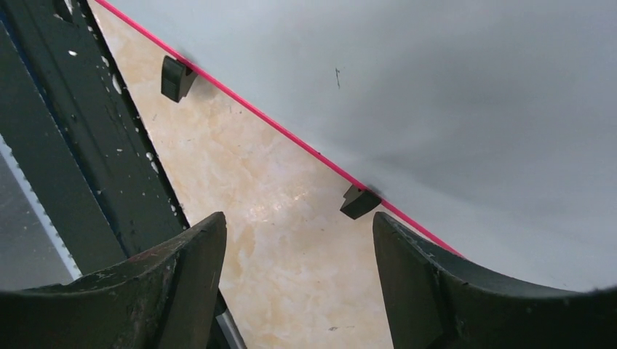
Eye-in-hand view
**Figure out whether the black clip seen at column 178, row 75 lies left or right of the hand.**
left

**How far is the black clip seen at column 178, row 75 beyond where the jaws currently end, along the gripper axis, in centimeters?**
9.3

